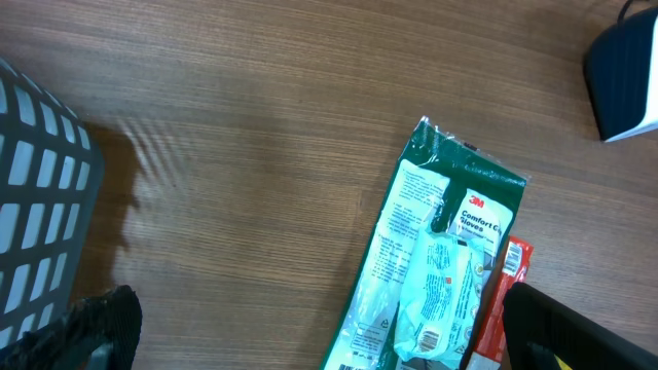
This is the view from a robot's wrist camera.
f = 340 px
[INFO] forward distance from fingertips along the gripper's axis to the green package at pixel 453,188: 22 cm.
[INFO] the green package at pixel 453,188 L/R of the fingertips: Right.
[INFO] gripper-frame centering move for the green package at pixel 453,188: Right 12 cm, then down 7 cm.
